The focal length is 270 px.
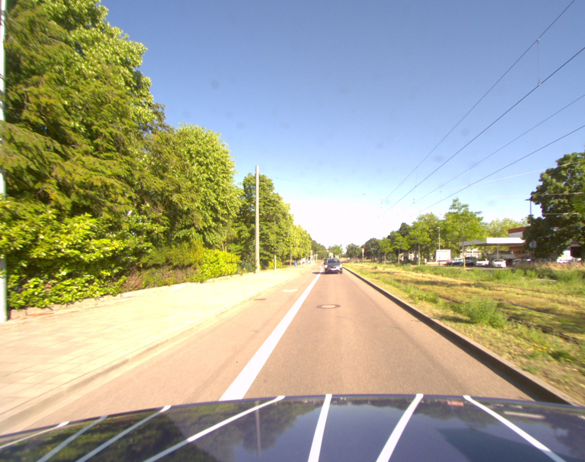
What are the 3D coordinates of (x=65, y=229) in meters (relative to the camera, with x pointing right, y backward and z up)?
(-5.66, -7.78, -0.04)

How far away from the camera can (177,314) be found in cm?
824

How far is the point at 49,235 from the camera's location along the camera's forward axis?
298 inches

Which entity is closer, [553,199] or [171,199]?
[171,199]

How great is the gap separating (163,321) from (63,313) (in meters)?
3.28

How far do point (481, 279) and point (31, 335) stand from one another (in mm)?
20659

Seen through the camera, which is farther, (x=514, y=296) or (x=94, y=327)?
(x=514, y=296)

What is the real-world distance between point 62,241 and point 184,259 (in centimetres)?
632

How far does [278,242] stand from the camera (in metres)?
30.6

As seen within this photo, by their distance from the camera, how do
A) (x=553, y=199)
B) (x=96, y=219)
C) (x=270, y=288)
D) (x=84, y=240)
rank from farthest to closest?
(x=553, y=199) > (x=270, y=288) > (x=96, y=219) > (x=84, y=240)

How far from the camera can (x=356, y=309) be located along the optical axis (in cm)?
866

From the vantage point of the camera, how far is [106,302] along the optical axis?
9.69m

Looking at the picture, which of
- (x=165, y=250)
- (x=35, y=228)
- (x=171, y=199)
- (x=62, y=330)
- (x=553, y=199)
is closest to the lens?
(x=62, y=330)

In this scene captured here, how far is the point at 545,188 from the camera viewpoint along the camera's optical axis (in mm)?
25806

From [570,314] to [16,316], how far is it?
47.8ft

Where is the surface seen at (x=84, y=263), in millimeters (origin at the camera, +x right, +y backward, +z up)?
(-5589, -8196, -957)

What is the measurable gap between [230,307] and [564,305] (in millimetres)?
11264

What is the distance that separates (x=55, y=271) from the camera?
791cm

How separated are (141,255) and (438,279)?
18.2m

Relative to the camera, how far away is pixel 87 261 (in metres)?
8.23

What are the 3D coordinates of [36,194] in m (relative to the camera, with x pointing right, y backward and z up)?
(-7.00, -8.75, 0.92)

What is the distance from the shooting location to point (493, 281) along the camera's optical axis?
14.3m

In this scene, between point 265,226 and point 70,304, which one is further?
point 265,226
